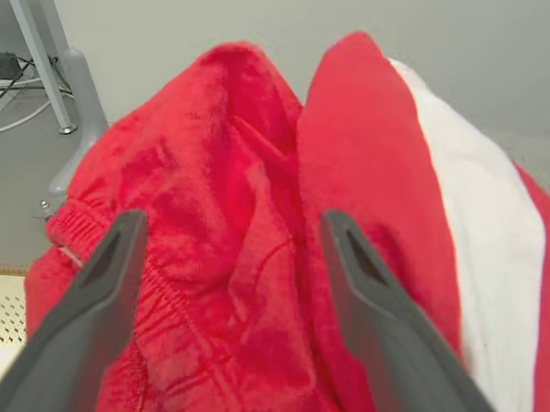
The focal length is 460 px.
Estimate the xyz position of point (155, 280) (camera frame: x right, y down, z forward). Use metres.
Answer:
(-0.035, 0.022, 0.130)

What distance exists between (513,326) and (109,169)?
13.5 cm

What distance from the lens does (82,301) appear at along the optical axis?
76 mm

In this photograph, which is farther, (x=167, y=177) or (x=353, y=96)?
(x=353, y=96)

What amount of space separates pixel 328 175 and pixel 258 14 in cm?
52.4

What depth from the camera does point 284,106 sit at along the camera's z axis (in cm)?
18.6

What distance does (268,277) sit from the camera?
0.122 meters

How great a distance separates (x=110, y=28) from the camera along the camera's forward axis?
2.215 ft

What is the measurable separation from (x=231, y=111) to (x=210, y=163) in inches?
1.53

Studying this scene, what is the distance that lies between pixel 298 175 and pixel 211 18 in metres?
0.535

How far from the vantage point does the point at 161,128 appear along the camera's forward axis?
15.4 cm

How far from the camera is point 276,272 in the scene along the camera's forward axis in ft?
0.403

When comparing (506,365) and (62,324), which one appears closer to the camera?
(62,324)

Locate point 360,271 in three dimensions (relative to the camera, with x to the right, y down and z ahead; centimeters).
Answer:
(1.6, 1.2, 8.6)

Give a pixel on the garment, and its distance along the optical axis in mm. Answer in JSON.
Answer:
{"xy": [302, 262], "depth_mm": 130}

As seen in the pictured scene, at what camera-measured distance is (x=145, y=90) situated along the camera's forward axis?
28.98 inches

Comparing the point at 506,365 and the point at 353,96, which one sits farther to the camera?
the point at 353,96

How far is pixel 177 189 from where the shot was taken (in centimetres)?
13.8
